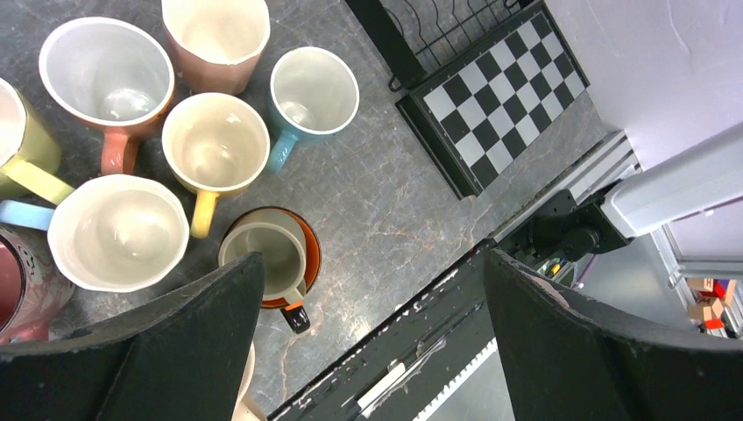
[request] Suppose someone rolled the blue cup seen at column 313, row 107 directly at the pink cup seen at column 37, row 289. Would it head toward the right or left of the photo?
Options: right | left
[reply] left
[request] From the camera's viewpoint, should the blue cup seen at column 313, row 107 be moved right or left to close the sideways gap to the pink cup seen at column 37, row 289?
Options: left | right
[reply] left
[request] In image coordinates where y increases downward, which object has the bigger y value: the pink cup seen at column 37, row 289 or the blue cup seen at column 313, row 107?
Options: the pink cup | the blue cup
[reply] the pink cup
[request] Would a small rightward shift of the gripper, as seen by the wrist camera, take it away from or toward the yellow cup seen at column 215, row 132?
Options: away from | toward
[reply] away from
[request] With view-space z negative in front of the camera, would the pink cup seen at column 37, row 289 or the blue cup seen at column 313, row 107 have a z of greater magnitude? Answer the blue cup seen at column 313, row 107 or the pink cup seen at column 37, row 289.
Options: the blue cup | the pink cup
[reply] the blue cup
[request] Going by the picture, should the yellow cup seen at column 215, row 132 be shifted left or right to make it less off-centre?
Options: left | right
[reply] right
